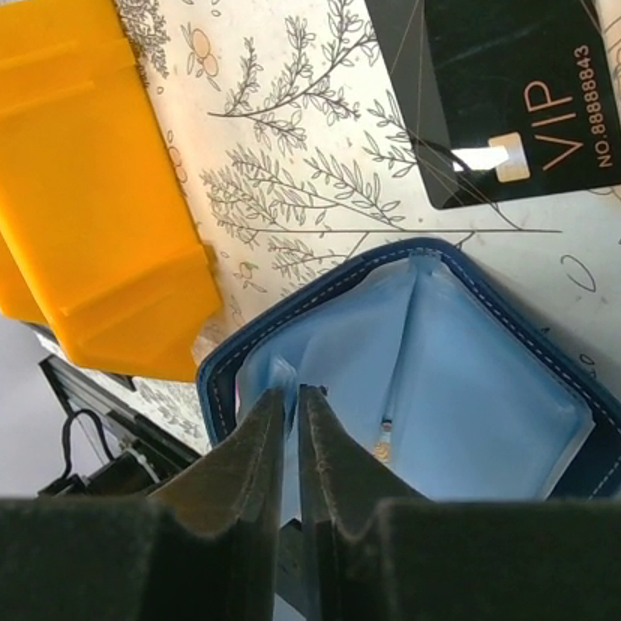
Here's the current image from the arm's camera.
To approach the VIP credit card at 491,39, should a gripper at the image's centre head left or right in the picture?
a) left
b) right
b
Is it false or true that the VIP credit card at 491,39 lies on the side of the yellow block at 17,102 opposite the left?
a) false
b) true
b
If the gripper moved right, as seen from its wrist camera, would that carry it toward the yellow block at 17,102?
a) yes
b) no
b
